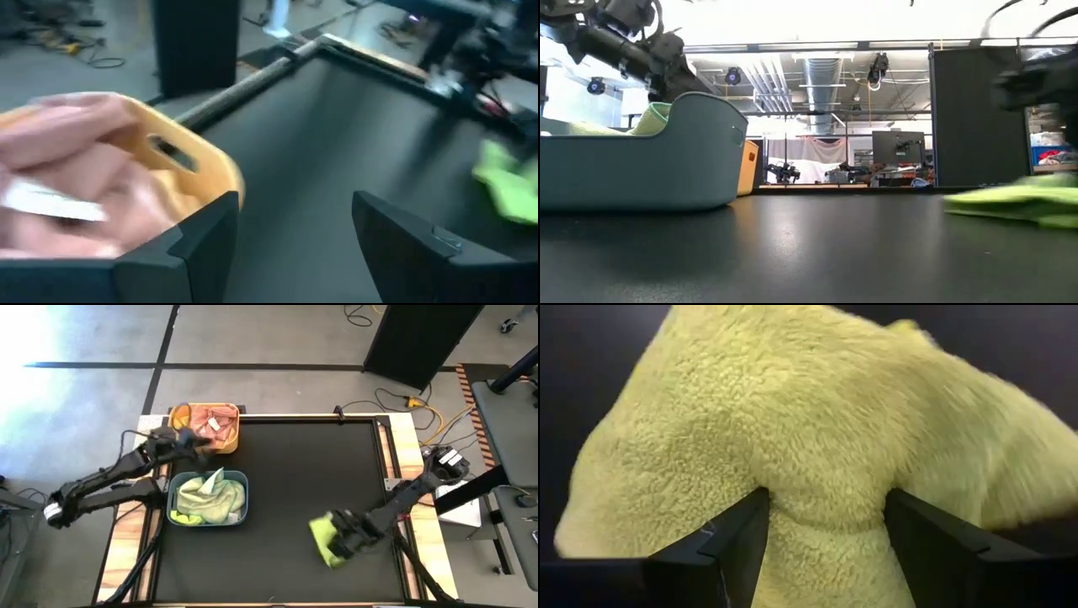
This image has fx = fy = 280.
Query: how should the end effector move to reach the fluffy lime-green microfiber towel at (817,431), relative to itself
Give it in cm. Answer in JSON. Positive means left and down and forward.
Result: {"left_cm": 0.7, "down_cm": -2.8, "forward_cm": 0.5}
